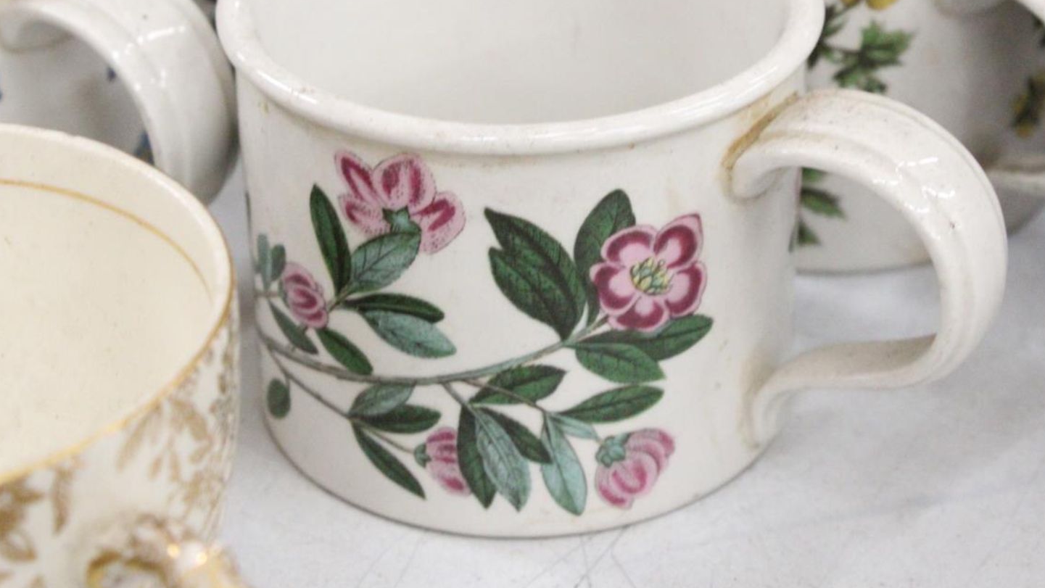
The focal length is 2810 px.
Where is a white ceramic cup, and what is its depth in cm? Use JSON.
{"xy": [553, 199], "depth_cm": 35.8}
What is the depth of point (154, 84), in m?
0.395
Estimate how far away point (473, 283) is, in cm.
36.4
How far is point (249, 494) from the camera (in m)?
0.397
